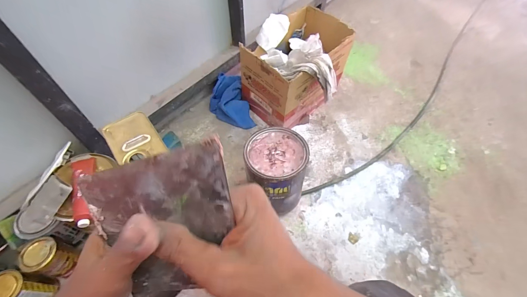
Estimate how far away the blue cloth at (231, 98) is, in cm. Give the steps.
Endpoints: (221, 73), (240, 127)
Actual span ~ 20.9 cm
Apparent span = sqrt((240 - 221)**2 + (127 - 73)**2) = 57 px
Focal length ~ 250 px
Distance = focal length * actual span / apparent span = 250 * 20.9 / 57 = 91.7 cm
